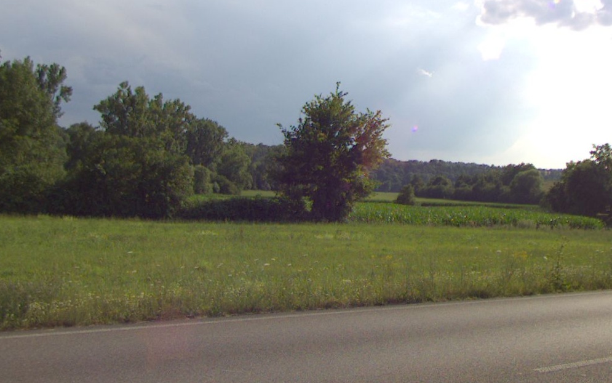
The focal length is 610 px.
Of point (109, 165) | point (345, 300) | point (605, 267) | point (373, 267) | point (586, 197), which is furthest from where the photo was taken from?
point (586, 197)

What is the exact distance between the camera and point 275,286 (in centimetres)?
1004

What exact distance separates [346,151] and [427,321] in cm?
3385

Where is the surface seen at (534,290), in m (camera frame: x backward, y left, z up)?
(-11.89, -4.52, -1.89)

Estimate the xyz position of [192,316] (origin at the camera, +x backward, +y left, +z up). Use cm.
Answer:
(-813, 154, -163)

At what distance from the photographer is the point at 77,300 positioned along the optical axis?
801cm

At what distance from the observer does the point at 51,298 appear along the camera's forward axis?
8.18 m

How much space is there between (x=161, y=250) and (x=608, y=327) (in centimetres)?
1017

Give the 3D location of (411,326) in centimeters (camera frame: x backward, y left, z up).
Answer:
(-788, -138, -169)

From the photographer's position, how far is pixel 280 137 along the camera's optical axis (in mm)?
43620

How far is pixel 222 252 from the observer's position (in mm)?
15202

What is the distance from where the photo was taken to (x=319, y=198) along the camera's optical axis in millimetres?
42339

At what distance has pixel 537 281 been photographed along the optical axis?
505 inches

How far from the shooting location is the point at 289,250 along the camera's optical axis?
16308 mm

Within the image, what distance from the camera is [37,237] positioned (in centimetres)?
1674

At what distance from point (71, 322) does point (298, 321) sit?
291 centimetres

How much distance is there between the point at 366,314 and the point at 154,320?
301cm

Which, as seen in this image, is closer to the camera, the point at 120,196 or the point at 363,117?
the point at 120,196

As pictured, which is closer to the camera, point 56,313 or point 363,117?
point 56,313

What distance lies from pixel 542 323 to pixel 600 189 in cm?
7167

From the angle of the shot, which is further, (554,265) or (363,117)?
(363,117)

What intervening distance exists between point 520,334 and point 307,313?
2898 mm

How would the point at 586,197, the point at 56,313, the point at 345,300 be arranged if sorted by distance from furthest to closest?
the point at 586,197 > the point at 345,300 > the point at 56,313
